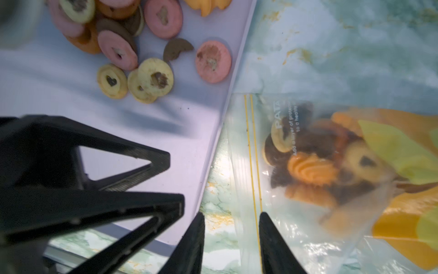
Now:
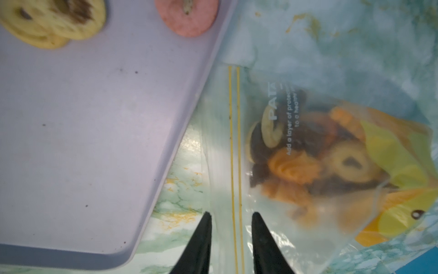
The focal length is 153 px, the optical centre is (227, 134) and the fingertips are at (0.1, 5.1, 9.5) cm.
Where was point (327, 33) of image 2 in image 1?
[318, 56]
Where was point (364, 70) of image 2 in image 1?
[369, 76]
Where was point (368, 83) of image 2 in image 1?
[379, 87]
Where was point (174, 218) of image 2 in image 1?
[217, 219]
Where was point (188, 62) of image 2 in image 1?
[216, 97]
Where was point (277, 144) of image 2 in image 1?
[289, 148]
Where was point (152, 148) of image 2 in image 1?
[197, 158]
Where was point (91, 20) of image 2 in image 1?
[167, 85]
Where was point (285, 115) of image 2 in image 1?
[289, 124]
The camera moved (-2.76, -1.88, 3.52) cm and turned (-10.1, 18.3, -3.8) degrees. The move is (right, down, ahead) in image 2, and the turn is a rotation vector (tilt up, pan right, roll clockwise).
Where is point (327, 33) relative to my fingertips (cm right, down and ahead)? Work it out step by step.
Same point in image 1: (318, 56)
Lens distortion: small
Corrected for the turn = (318, 56) rotated by (10.1, -18.3, 3.8) degrees = (272, 37)
Parallax in x = 272 − 327 = -55 px
Pixels from centre = 272 − 227 = 45 px
Depth = (focal length × move right − pixels from centre × move ahead) / parallax = (153 × (-2.76) − 45 × 3.52) / (-55) = (-422.28 − 158.4) / (-55) = -580.68 / (-55) = 10.6 cm
Right of the camera ≈ 6.9 cm
Down from the camera ≈ -6.6 cm
Offset = (right, down, depth) − fingertips = (6.9, -6.6, 10.6) − (0.1, 5.1, 9.5) = (6.8, -11.7, 1.1) cm
Would closing now pinch that exact spot? no
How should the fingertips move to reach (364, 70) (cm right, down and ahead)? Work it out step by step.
Same point in image 1: (369, 76)
Lens distortion: small
Corrected for the turn = (369, 76) rotated by (10.1, -18.3, 3.8) degrees = (307, 66)
Parallax in x = 307 − 364 = -57 px
Pixels from centre = 307 − 227 = 80 px
Depth = (focal length × move right − pixels from centre × move ahead) / parallax = (153 × (-2.76) − 80 × 3.52) / (-57) = (-422.28 − 281.6) / (-57) = -703.88 / (-57) = 12.3 cm
Right of the camera ≈ 11.0 cm
Down from the camera ≈ -4.9 cm
Offset = (right, down, depth) − fingertips = (11.0, -4.9, 12.3) − (0.1, 5.1, 9.5) = (10.9, -10.0, 2.8) cm
Would closing now pinch that exact spot? no
